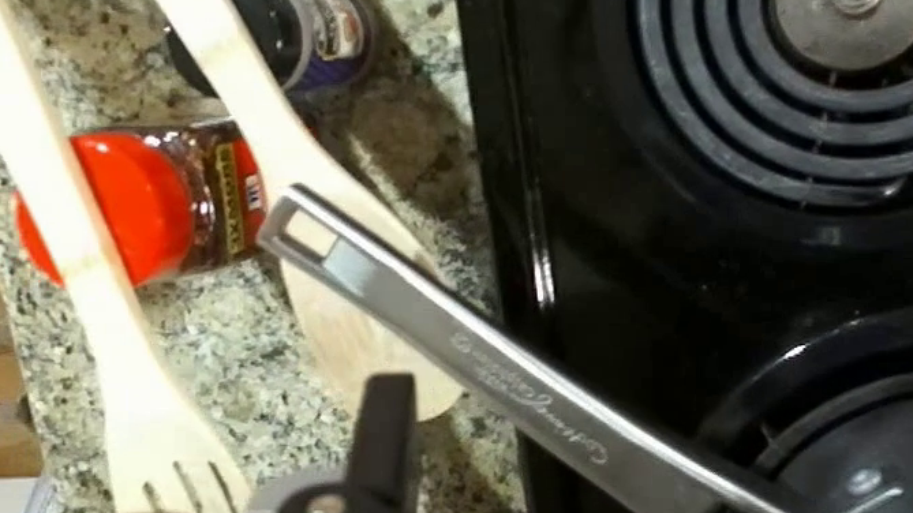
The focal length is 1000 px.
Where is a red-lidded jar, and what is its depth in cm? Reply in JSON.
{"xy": [175, 178], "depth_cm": 34.5}
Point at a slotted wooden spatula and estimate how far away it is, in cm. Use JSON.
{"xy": [175, 471], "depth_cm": 34.7}
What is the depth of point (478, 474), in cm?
49.5
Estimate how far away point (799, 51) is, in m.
0.36
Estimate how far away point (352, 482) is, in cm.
12.1
